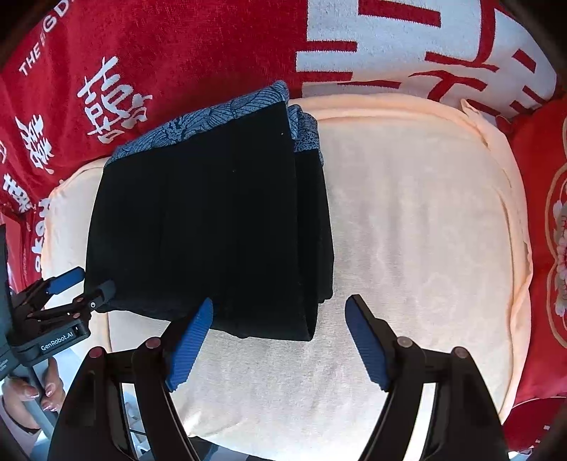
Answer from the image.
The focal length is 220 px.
Question: pixel 262,288 or pixel 335,217 nearer to camera
Answer: pixel 262,288

Question: Looking at this photo, what's the depth of pixel 167,282? Report lengths in m.
Answer: approx. 0.171 metres

Question: Pixel 220,121 — depth? Report lengths in m.
Answer: approx. 0.180 metres

Question: How far is pixel 276,283 away from pixel 335,217? Report lengths in m.
Answer: approx. 0.084 metres

Question: What depth would a depth sensor at the camera report for pixel 276,283? Report lengths in m.
Answer: approx. 0.150 metres

